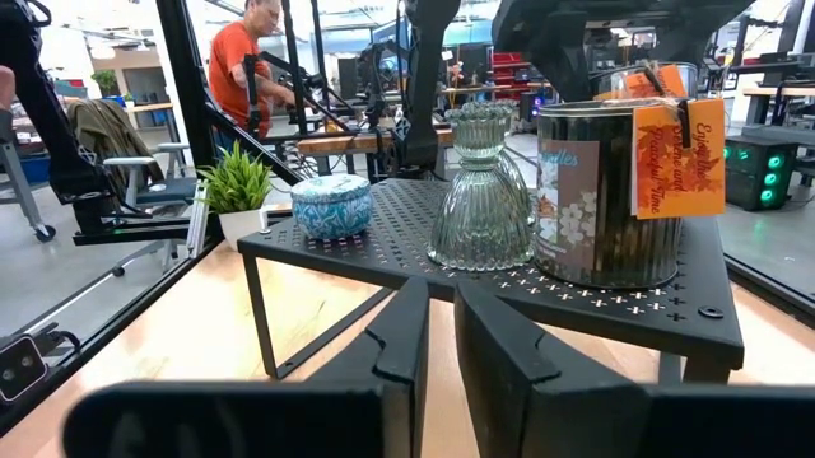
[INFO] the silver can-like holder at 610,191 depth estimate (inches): 7.7
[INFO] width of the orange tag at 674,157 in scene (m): 0.038
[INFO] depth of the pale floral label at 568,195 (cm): 20.6
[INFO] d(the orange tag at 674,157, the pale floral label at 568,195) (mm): 47
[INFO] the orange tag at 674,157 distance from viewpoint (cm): 18.0
